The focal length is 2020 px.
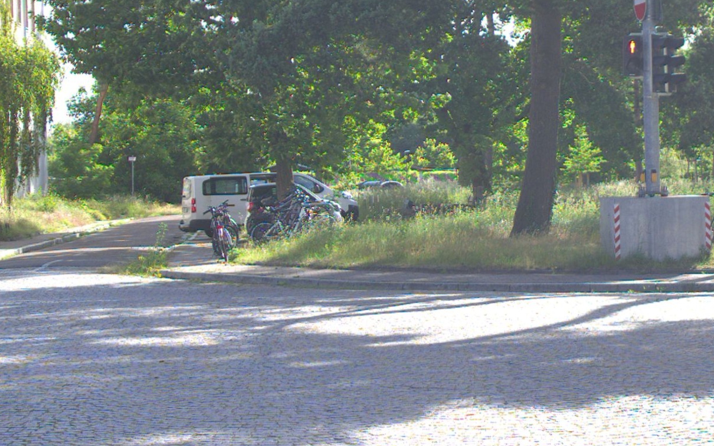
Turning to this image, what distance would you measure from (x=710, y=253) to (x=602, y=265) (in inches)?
61.3

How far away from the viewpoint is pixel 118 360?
17.3 metres

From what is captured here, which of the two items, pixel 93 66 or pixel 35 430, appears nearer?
pixel 35 430

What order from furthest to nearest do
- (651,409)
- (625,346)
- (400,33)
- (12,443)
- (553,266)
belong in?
(400,33), (553,266), (625,346), (651,409), (12,443)

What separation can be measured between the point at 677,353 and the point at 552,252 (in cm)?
1373

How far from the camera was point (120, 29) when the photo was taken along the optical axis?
49.1 m

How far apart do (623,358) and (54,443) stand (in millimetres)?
6214

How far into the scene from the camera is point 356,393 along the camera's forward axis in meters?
14.2

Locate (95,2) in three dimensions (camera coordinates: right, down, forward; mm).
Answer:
(-6268, -5242, 48363)

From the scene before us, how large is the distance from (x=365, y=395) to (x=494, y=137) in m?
55.6

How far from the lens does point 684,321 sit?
20.2m

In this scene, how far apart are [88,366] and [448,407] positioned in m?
4.39

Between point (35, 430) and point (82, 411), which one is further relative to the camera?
point (82, 411)

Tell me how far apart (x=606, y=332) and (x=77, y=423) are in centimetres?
759

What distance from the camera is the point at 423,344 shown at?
1806 centimetres

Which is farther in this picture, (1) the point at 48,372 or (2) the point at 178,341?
(2) the point at 178,341

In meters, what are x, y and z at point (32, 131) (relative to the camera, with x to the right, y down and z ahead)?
(-9.79, -2.75, 60.96)

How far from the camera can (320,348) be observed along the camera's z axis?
1805cm

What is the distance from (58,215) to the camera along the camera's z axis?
69365mm

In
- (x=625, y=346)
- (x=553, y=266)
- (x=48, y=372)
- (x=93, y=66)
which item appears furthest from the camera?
(x=93, y=66)

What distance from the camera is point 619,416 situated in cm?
1251

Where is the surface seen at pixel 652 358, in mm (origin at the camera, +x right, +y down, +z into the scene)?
(2408, 1104, 16476)

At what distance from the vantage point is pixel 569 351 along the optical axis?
17168mm
